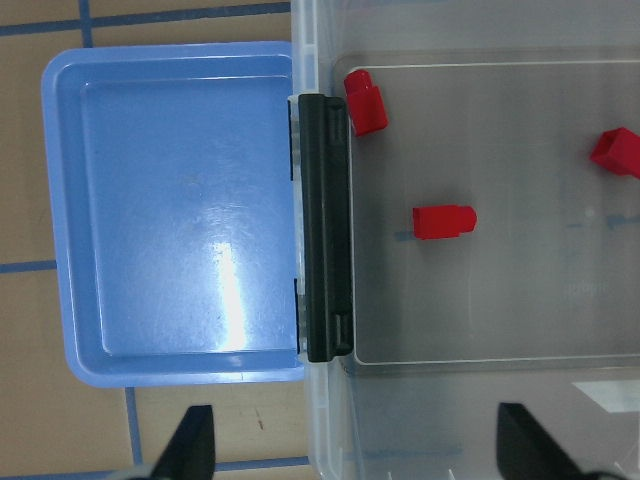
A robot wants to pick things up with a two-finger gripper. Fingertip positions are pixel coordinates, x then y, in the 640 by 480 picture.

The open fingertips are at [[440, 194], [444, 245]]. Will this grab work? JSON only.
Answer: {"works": true}

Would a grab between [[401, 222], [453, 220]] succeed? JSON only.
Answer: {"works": false, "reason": "finger_hits_object"}

